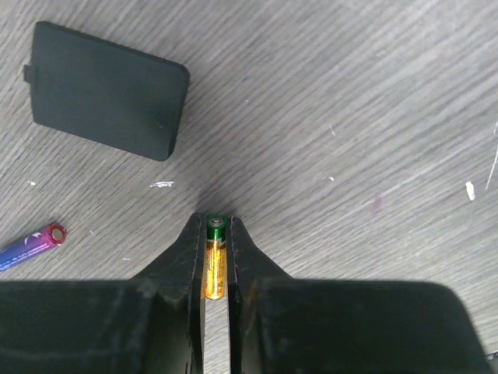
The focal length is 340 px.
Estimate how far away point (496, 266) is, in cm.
14.7
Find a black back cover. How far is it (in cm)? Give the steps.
Location: (105, 89)
Opposite edges: (24, 66), (181, 115)
Size in pixels = √((181 - 24)² + (115 - 66)²) = 164 px
Real size ≈ 6.0 cm
Distance = focal length × real size / size in pixels = 340 × 6.0 / 164 = 12.4 cm
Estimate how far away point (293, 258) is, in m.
0.156
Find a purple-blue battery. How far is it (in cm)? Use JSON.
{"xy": [27, 247], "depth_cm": 15.9}
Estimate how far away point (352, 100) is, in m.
0.121
